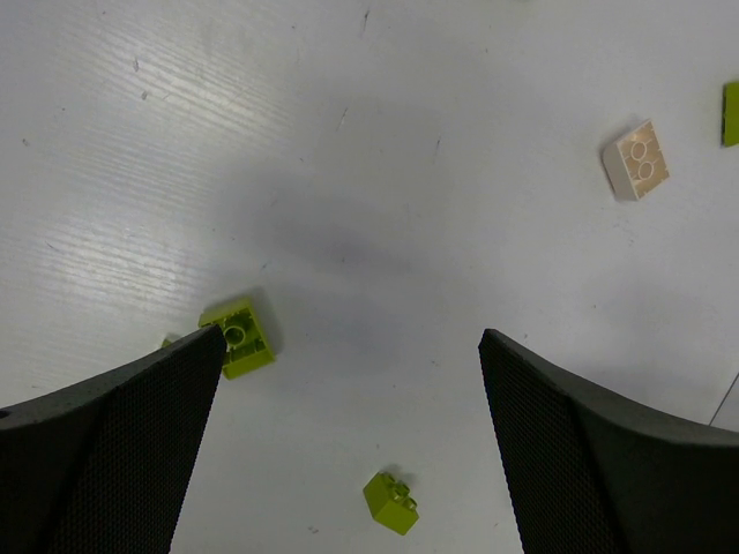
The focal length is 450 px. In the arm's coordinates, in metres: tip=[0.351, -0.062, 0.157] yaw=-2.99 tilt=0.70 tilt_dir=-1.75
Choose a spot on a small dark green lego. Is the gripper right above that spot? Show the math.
Small dark green lego: pixel (734, 133)
Going straight down, the gripper lands at: (298, 256)
Gap right in the image ≈ 0.330 m
Gap up in the image ≈ 0.086 m
Image right, in the arm's axes = (cos(yaw), sin(yaw)) = (cos(-2.99), sin(-2.99)) = (-0.989, -0.151)
Image up, in the arm's axes = (-sin(yaw), cos(yaw)) = (0.151, -0.989)
Move = gap right · image right + gap up · image up = 0.330 · (-0.989, -0.151) + 0.086 · (0.151, -0.989) = (-0.313, -0.135) m
New position = tip + move = (0.351, -0.062) + (-0.313, -0.135) = (0.038, -0.197) m
Distance to move = √((-0.313)² + (-0.135)²) = 0.341 m
Lined up (within 0.02 m)? 0.341 ≥ 0.02, so no
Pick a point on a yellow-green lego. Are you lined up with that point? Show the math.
Yellow-green lego: pixel (390, 504)
Going straight down, the gripper lands at: (298, 256)
Gap right in the image ≈ 0.058 m
Gap up in the image ≈ -0.178 m
Image right, in the arm's axes = (cos(yaw), sin(yaw)) = (cos(-2.99), sin(-2.99)) = (-0.989, -0.151)
Image up, in the arm's axes = (-sin(yaw), cos(yaw)) = (0.151, -0.989)
Move = gap right · image right + gap up · image up = 0.058 · (-0.989, -0.151) + (-0.178) · (0.151, -0.989) = (-0.084, 0.167) m
New position = tip + move = (0.351, -0.062) + (-0.084, 0.167) = (0.267, 0.105) m
Distance to move = √((-0.084)² + 0.167²) = 0.187 m
Lined up (within 0.02 m)? 0.187 ≥ 0.02, so no
